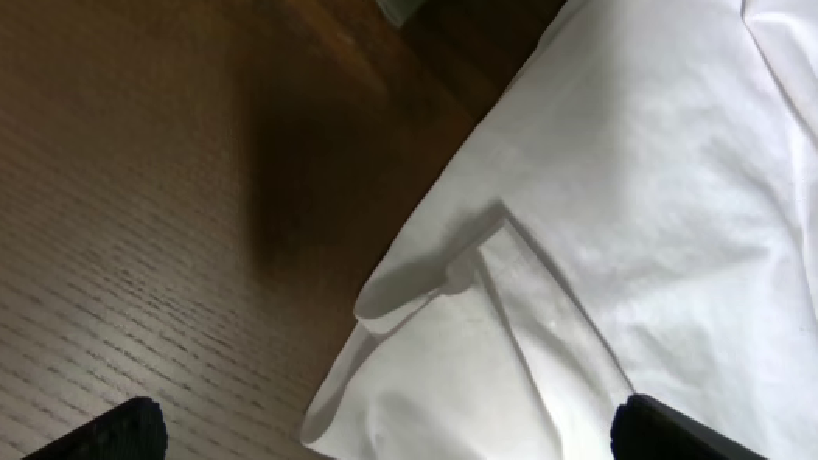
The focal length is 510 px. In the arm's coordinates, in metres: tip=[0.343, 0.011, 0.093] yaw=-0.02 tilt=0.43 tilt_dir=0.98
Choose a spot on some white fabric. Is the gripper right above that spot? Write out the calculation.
White fabric: pixel (638, 252)
Where the gripper would land: (323, 304)
Error right in the picture ≈ 0.138 m
Error up in the picture ≈ 0.019 m
Picture right, in the arm's axes = (cos(yaw), sin(yaw)) = (cos(-0.02), sin(-0.02)) = (1.000, -0.020)
Picture up, in the arm's axes = (-sin(yaw), cos(yaw)) = (0.020, 1.000)
Move = error right × picture right + error up × picture up = 0.138 × (1.000, -0.020) + 0.019 × (0.020, 1.000) = (0.138, 0.016) m
New position = tip + move = (0.343, 0.011) + (0.138, 0.016) = (0.481, 0.027) m
Distance to move = √(0.138² + 0.016²) = 0.139 m
Lined up (within 0.02 m)? 0.139 ≥ 0.02, so no
